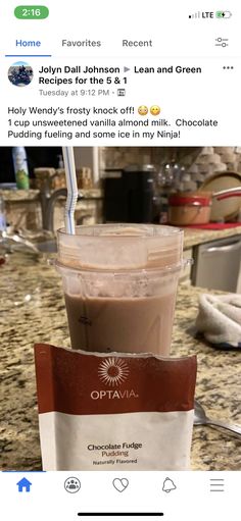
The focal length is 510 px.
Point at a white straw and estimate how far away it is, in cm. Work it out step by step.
Location: (69, 188)
Edge pixels: (68, 147), (71, 233)
Span in the image = √((71 - 68)² + (233 - 147)²) = 86 px
Real span ≈ 7.5 cm
Depth = focal length · real span / span in the image = 510 · 7.5 / 86 = 44.5 cm
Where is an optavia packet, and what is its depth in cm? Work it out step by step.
Location: (114, 409)
Edge pixels: (39, 401), (192, 419)
Span in the image = √((192 - 39)² + (419 - 401)²) = 154 px
Real span ≈ 11.0 cm
Depth = focal length · real span / span in the image = 510 · 11.0 / 154 = 36.4 cm
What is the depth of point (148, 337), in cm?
44.0
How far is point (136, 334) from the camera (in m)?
0.434
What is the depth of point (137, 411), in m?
0.364
